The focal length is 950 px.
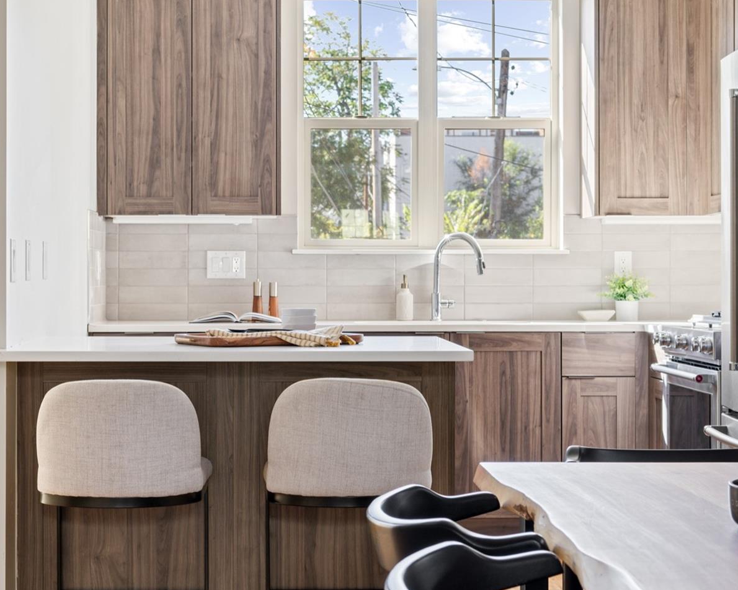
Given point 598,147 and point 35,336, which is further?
point 598,147

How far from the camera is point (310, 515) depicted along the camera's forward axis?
9.33 feet

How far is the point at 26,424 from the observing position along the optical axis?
9.54 ft

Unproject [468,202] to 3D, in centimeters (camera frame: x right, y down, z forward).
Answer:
(51, -48, 489)

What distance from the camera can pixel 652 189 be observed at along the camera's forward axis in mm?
4444

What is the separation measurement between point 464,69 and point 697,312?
68.1 inches

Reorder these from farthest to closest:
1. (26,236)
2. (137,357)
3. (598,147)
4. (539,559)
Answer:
(598,147) → (26,236) → (137,357) → (539,559)

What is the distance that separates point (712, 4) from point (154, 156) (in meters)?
2.71

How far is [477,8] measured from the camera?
489 centimetres

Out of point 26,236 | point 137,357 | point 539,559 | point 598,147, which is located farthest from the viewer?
point 598,147

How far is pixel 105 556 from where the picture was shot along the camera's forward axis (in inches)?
113

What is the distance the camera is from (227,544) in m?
2.87

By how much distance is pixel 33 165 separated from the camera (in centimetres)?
331

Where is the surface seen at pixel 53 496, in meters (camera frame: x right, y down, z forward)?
(-0.82, 0.52, 2.52)

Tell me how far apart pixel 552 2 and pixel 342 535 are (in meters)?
3.16

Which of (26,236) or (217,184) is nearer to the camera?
(26,236)

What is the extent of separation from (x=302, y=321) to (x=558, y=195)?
215 cm

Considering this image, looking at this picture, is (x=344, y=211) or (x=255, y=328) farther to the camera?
(x=344, y=211)

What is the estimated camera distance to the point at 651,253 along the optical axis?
482 centimetres

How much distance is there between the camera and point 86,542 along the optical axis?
9.38ft

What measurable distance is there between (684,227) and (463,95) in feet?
4.34

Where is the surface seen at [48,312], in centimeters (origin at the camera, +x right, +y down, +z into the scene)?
(-118, 6, 355)

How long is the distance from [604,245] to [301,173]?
5.21 feet
